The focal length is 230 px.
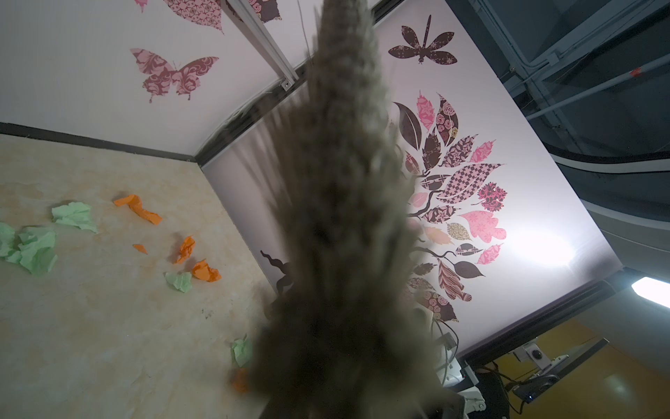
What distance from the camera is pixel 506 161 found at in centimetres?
71.8

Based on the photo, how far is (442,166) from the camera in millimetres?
747

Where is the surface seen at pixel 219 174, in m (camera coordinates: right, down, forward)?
(-0.430, -0.087, 0.847)

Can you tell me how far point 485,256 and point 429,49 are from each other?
636mm

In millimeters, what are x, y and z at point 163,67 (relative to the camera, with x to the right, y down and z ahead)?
(-384, -269, 510)

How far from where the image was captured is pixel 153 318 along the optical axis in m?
0.408

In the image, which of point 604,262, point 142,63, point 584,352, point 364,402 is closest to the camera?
point 364,402

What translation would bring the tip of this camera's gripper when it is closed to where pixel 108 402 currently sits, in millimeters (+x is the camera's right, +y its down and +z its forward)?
(-304, 199, 214)

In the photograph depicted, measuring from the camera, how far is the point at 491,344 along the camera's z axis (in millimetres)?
735

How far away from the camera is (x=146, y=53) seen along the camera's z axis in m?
0.465

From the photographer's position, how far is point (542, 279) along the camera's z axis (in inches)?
28.31

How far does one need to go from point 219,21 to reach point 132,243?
455mm

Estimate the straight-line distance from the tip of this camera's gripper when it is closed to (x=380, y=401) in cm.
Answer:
4.0

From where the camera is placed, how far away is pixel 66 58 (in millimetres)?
391

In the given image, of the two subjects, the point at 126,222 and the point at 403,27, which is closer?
the point at 126,222

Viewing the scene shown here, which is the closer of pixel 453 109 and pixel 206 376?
pixel 206 376

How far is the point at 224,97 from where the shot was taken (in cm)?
70.2

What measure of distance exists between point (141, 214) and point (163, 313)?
20.3 cm

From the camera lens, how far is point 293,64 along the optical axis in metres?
0.745

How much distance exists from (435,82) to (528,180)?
1.312 feet

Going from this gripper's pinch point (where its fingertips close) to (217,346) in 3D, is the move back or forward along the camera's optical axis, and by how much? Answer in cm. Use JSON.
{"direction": "forward", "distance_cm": 39.0}

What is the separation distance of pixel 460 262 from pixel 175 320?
767mm

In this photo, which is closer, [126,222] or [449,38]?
[126,222]

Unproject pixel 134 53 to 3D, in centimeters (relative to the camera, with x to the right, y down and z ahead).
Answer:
(-39.6, -26.4, 45.2)

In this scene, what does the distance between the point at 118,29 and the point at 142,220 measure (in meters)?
0.329

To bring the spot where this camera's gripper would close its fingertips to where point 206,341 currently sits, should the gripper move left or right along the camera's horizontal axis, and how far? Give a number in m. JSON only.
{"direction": "left", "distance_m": 0.265}

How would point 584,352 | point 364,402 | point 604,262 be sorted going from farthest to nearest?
point 604,262
point 584,352
point 364,402
